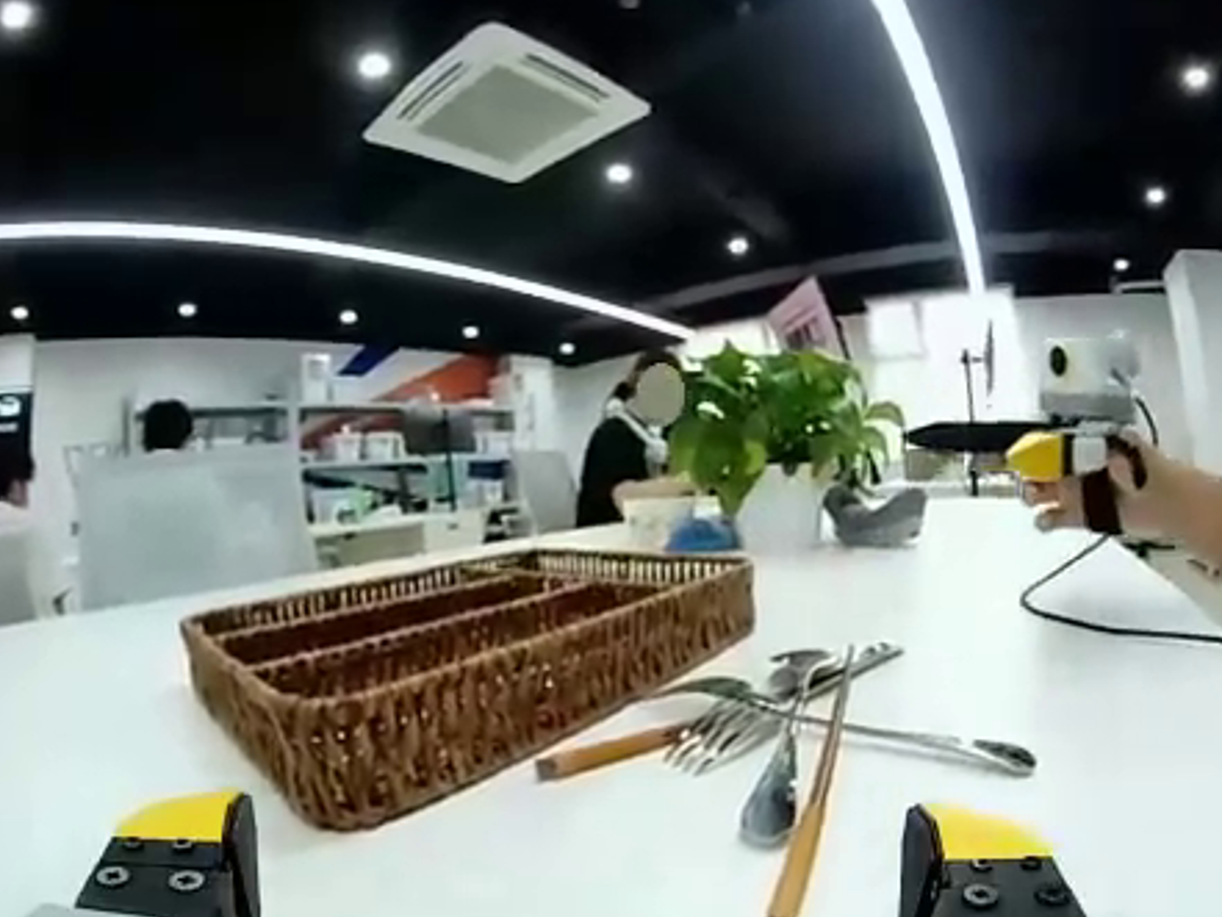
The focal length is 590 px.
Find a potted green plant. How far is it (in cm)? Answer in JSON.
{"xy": [771, 428], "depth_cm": 76.3}
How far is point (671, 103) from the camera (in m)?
2.263
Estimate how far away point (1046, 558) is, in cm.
52.9
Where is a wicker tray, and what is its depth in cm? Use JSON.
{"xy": [383, 693], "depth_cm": 19.3}
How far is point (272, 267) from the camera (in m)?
3.498
